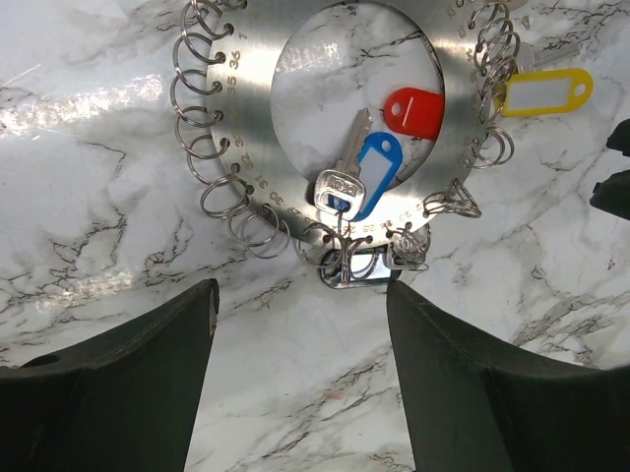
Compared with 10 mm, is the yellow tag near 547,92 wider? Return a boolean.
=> True
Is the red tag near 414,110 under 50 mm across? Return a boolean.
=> True
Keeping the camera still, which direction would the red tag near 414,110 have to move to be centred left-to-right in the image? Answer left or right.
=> Left
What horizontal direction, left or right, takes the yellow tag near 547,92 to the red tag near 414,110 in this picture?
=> Left
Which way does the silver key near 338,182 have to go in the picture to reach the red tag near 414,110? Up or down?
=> Up
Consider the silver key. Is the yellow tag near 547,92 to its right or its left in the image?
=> Right
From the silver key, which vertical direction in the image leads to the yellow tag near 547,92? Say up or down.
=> Up
